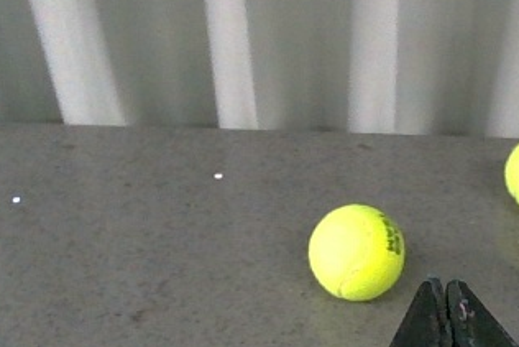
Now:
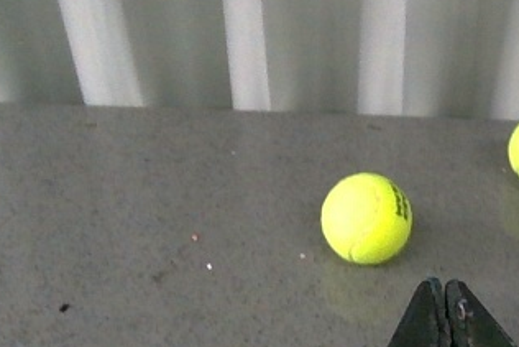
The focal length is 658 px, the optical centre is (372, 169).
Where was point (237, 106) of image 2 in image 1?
[222, 124]
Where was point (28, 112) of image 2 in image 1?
[4, 132]
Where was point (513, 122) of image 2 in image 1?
[510, 141]
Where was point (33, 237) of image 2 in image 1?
[5, 272]
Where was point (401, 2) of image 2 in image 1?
[393, 17]
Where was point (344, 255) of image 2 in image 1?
[333, 291]
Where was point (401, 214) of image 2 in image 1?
[393, 249]
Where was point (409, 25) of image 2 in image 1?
[401, 41]
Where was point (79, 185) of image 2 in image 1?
[56, 213]
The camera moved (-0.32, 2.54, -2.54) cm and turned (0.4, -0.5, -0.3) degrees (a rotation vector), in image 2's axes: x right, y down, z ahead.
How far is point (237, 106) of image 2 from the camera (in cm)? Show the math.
Same point in image 1: (222, 124)
Lens distortion: small
With the camera's turn undone = (222, 124) rotated by (-0.4, 0.5, 0.3) degrees = (228, 128)
Disparity in y = 128 - 106 = 22 px
Pixels from centre = 128 - 169 = -41 px
Depth = (focal length × move down - pixels from centre × move ahead) / disparity = (658 × 2.54 - (-41) × (-2.54)) / 22 = (1671.32 - 104.14) / 22 = 1567.18 / 22 = 71.2 cm
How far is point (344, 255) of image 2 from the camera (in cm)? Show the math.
Same point in image 1: (333, 291)
Lens distortion: small
With the camera's turn undone = (333, 291) rotated by (-0.4, 0.5, 0.3) degrees = (338, 296)
Disparity in y = 296 - 255 = 41 px
Pixels from centre = 296 - 169 = 127 px
Depth = (focal length × move down - pixels from centre × move ahead) / disparity = (658 × 2.54 - 127 × (-2.54)) / 41 = (1671.32 - (-322.58)) / 41 = 1993.9 / 41 = 48.6 cm
